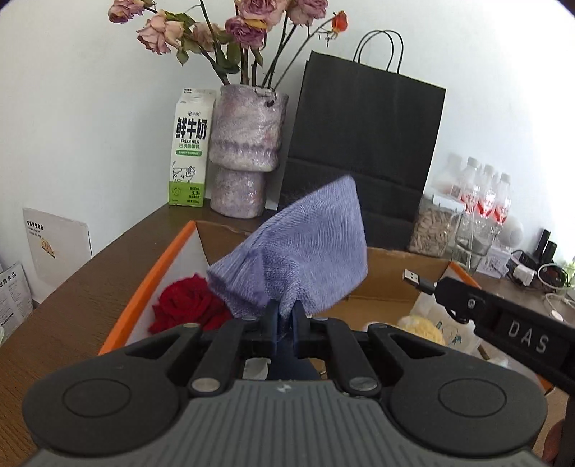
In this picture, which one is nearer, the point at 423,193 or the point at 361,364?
the point at 361,364

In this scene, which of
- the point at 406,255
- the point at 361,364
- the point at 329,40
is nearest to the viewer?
the point at 361,364

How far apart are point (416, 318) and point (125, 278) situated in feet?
1.034

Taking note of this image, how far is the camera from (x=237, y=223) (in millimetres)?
481

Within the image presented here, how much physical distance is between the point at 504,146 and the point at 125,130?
961mm

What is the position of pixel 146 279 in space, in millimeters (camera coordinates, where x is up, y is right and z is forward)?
(-28, -99, 172)

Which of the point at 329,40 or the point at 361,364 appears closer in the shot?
the point at 361,364

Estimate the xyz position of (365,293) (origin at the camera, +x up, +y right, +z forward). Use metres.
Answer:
(-0.067, 0.101, 0.326)

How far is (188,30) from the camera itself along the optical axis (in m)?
0.327

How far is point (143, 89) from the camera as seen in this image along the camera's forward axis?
50.3 cm

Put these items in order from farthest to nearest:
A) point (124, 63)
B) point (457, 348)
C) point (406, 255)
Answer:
1. point (124, 63)
2. point (406, 255)
3. point (457, 348)

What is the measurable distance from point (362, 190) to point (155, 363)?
44.9 centimetres

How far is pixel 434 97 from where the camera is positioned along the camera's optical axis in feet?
1.212

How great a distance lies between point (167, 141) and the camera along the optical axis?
1.822ft

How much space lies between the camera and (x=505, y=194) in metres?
0.496

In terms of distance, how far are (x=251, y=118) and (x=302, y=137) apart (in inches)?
3.65

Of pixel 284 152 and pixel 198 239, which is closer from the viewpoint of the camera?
pixel 198 239

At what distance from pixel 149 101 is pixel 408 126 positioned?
0.565 meters

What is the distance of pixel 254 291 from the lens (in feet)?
0.466

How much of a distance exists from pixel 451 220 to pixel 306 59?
43.5 centimetres

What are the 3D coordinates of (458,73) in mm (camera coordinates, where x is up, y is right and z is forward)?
(383, 399, 431)

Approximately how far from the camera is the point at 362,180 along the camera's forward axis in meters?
0.453

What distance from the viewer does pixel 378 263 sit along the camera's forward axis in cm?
30.7
